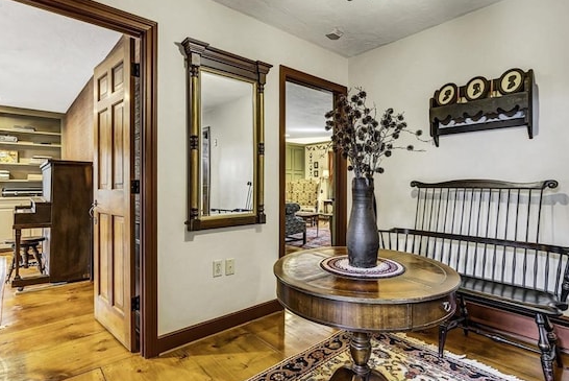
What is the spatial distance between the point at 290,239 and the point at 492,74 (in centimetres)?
457

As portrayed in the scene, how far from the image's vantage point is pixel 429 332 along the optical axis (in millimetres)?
2419

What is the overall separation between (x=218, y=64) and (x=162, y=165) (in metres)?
0.89

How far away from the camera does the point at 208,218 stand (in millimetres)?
2385

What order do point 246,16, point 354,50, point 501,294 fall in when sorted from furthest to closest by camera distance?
point 354,50
point 246,16
point 501,294

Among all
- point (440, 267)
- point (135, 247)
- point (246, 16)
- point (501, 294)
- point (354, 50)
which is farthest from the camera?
point (354, 50)

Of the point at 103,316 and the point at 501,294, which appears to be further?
the point at 103,316

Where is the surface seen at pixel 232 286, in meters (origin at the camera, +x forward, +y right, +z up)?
(2.55, -0.42, -0.77)

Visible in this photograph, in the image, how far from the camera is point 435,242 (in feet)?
8.99

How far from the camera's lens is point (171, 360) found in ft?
6.70

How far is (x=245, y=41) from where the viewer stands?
2635mm

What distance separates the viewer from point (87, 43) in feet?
10.1

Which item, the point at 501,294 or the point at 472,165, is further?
the point at 472,165

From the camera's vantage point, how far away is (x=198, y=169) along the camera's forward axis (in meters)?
2.32

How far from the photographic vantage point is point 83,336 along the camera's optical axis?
2.42 meters

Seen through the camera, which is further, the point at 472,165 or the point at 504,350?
the point at 472,165

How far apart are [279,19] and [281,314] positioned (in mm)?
2534

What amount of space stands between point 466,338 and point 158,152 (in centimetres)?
258

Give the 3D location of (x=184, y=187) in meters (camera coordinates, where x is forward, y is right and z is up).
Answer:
(2.28, -0.71, 0.02)

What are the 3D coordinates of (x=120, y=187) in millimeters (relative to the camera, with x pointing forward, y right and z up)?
(2338, -1199, 22)

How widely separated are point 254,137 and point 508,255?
218cm

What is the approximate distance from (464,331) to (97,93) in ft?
11.7

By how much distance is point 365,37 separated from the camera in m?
3.00
